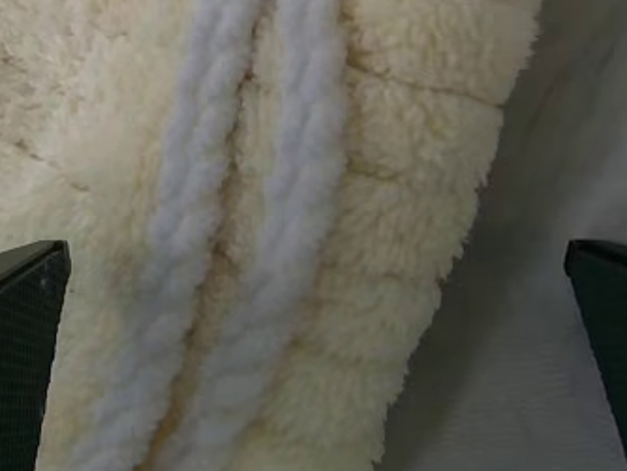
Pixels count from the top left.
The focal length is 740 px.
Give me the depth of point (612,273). 88 mm
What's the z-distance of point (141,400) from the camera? 96 mm
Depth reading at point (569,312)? 105 mm
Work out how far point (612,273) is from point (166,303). 53 mm
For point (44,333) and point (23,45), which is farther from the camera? point (23,45)
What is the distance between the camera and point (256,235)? 90 mm
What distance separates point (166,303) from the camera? 95 mm
